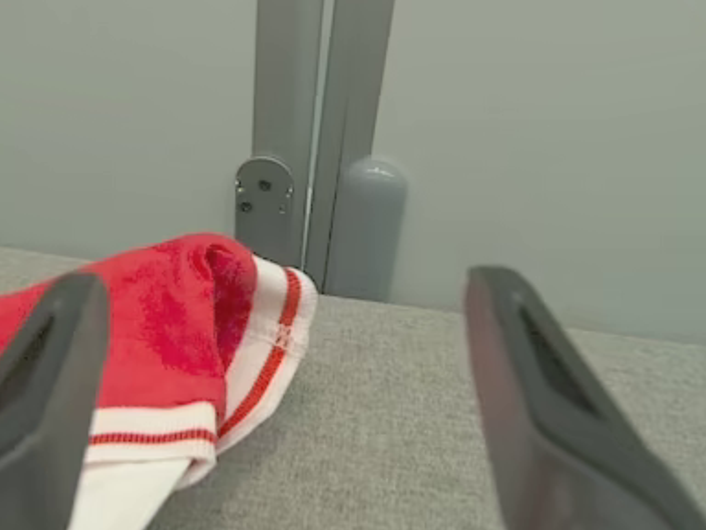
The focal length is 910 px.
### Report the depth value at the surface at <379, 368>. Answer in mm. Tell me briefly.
Roughly 259 millimetres.

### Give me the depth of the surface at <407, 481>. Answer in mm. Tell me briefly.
224 millimetres from the camera.

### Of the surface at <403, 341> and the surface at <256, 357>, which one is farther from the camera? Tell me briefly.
My answer is the surface at <403, 341>.

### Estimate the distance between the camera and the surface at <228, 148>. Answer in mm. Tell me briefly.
Depth: 551 millimetres.

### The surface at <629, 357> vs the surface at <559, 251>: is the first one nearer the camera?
yes

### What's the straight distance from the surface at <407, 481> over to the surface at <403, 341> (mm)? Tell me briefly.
It comes to 55 millimetres.

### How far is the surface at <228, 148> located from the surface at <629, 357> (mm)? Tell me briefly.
The distance is about 326 millimetres.

